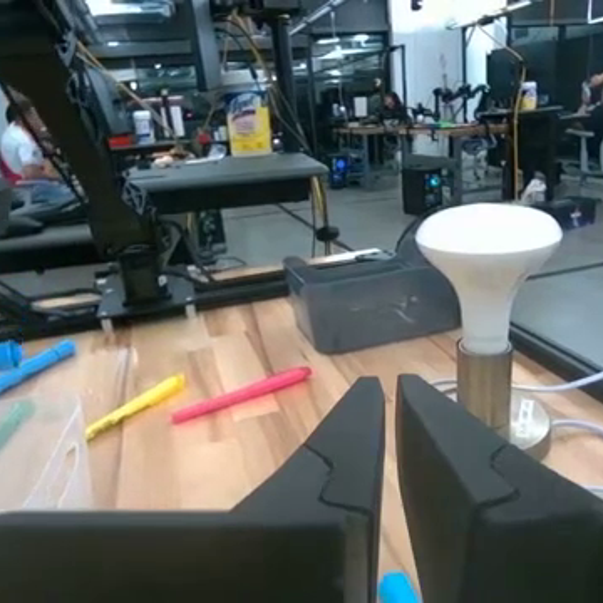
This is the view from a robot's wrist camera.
### So is the pink marker at column 293, row 376 left of the fingers, or right of them? Tell me briefly.
Going by the photo, left.

### Measured only along the gripper's pointing direction, how far away from the fingertips is the lamp at column 486, row 242? Tell me briefly.
23.2 centimeters from the fingertips.

### How much reach is still needed along the approach axis to get level with the pink marker at column 293, row 376? Tell me briefly.
37.2 centimeters or so.

### How far across, left or right, is the lamp at column 486, row 242 from the jaws? Tell me briefly.
Estimate: 8.1 centimeters to the right.

